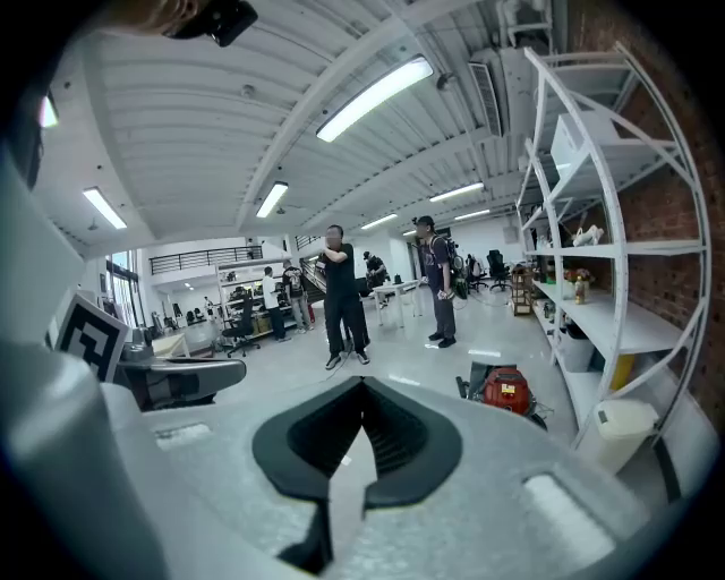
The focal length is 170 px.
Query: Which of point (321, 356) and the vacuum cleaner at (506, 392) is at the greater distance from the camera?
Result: point (321, 356)
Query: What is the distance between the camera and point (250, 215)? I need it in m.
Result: 3.14
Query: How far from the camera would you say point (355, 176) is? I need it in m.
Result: 2.76
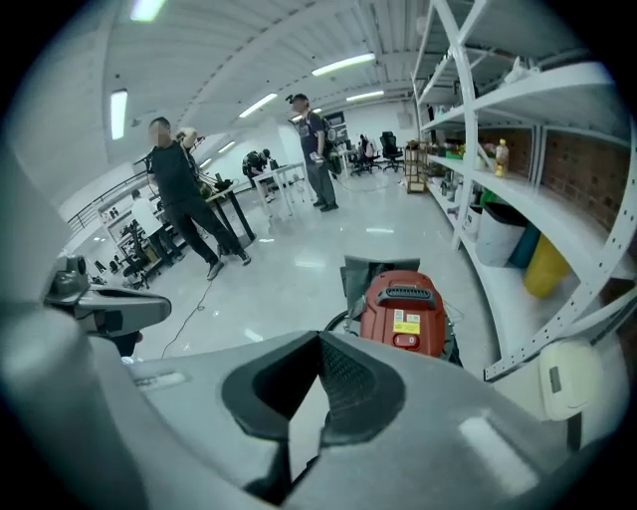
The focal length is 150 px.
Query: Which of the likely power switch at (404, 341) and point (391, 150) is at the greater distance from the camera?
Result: point (391, 150)
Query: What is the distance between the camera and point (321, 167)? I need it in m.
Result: 1.78
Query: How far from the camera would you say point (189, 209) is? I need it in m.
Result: 1.03
